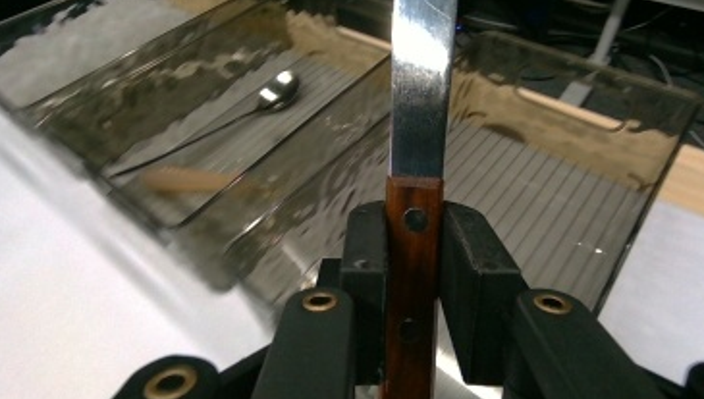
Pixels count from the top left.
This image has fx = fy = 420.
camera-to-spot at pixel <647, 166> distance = 29 centimeters.
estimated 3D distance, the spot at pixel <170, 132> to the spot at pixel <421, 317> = 36 centimeters.
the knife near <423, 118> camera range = 9 centimeters.
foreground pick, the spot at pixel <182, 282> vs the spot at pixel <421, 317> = The spot at pixel <421, 317>.
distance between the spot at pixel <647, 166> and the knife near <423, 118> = 28 centimeters.
